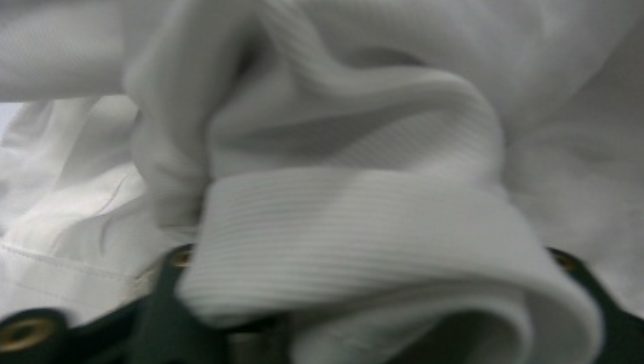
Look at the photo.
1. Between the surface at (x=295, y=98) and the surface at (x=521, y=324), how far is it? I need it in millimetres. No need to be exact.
56
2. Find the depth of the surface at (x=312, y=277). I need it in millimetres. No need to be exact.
62
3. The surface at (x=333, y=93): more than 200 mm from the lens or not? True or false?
False
